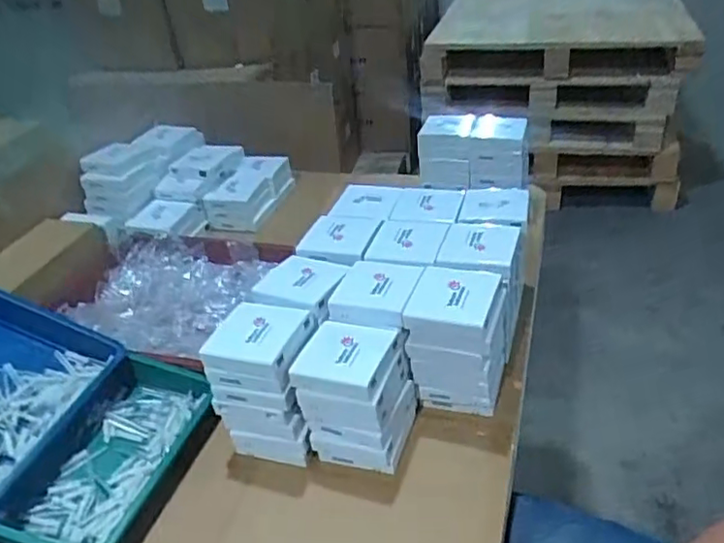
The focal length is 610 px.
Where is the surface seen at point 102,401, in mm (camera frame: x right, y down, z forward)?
(-295, 148, 709)

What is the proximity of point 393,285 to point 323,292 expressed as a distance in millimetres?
76

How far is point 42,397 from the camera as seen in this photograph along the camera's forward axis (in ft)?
2.24

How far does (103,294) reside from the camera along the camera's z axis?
0.90 meters

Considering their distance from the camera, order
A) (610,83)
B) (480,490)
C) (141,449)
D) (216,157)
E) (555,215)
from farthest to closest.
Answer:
(555,215) > (610,83) > (216,157) > (141,449) > (480,490)

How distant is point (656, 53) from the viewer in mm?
2156

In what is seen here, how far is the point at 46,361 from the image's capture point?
2.377 ft

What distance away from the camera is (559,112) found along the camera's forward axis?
223.2cm

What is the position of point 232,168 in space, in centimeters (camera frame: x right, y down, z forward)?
(-21.2, -17.0, 101.1)

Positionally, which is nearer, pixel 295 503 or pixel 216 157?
pixel 295 503

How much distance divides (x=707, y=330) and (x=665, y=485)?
52.8 cm

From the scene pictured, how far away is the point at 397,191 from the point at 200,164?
37.9 centimetres

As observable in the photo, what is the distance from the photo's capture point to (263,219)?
1.07 metres

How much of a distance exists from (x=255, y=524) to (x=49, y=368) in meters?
0.31

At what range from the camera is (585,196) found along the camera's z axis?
2.43m

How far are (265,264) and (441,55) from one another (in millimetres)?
1410

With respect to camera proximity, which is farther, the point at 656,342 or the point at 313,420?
the point at 656,342

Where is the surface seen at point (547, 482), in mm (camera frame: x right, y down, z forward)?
(464, 528, 1493)

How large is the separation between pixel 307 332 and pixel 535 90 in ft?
6.65

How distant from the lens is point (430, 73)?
2076mm

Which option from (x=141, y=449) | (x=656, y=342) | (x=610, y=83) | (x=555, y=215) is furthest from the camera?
(x=555, y=215)

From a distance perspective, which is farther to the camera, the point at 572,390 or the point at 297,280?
the point at 572,390

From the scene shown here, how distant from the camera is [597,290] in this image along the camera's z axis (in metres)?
1.75
